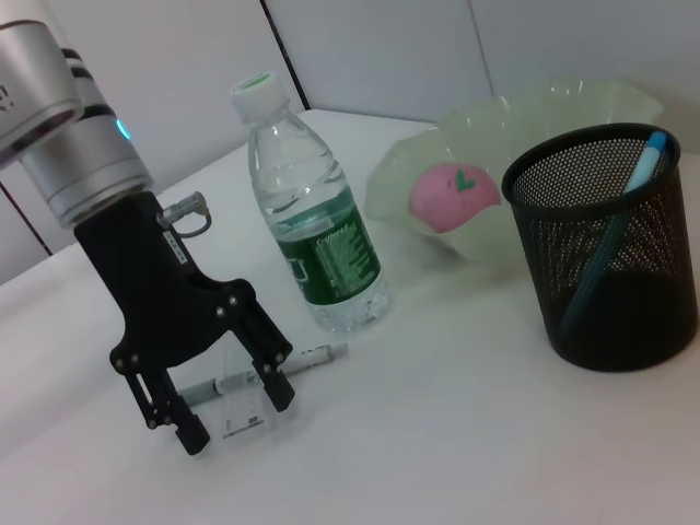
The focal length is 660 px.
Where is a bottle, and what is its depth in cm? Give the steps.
Pixel: (316, 241)
Endpoints: (256, 77), (356, 327)
Span in pixels = √((356 - 256)² + (327 - 77)²) = 269 px
Real span ≈ 17.9 cm
Distance from the camera = focal length · real span / span in pixels = 660 · 17.9 / 269 = 43.9 cm
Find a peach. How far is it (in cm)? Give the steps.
Pixel: (446, 195)
Endpoints: (413, 216), (485, 173)
Span in pixels = √((485 - 413)² + (216 - 173)²) = 84 px
Real span ≈ 6.1 cm
Distance from the camera = focal length · real span / span in pixels = 660 · 6.1 / 84 = 47.9 cm
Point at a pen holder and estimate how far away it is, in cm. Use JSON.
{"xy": [601, 275], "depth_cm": 32.3}
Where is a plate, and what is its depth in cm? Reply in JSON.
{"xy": [570, 108], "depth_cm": 54.1}
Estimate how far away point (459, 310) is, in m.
0.445
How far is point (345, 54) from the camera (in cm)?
82.2
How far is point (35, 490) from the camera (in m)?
0.444
